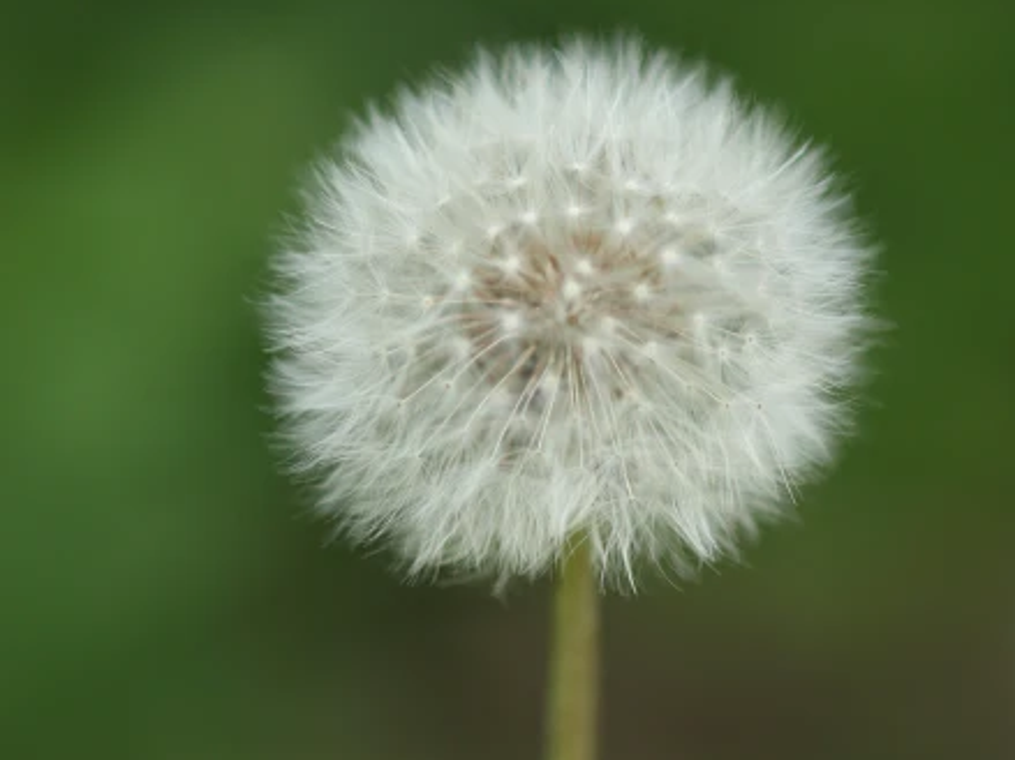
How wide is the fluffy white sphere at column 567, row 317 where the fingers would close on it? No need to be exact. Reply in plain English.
Somewhere near 2 inches.
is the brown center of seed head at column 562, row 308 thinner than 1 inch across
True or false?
true
